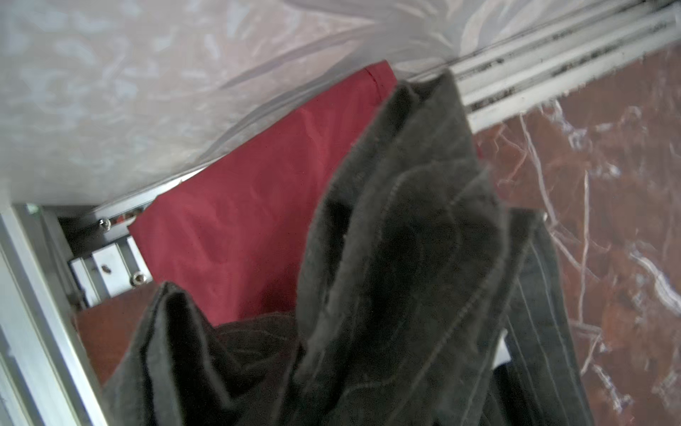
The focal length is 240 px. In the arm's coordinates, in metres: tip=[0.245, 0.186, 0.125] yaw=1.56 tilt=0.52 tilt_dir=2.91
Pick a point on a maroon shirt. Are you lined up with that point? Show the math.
Maroon shirt: pixel (258, 203)
Going straight down, the gripper lands at: (320, 280)
Offset right in the image: about -0.048 m
Offset up in the image: about 0.061 m
Image right, in the arm's axes = (cos(yaw), sin(yaw)) = (cos(1.56), sin(1.56)) = (0.011, 1.000)
Image up, in the arm's axes = (-sin(yaw), cos(yaw)) = (-1.000, 0.011)
Move = offset right * image right + offset up * image up = -0.048 * (0.011, 1.000) + 0.061 * (-1.000, 0.011) = (-0.062, -0.047) m
New position = tip + move = (0.245, 0.186) + (-0.062, -0.047) = (0.183, 0.139) m
Distance to move = sqrt((-0.062)^2 + (-0.047)^2) = 0.078 m
Lined up (within 0.02 m)? 0.078 >= 0.02, so no
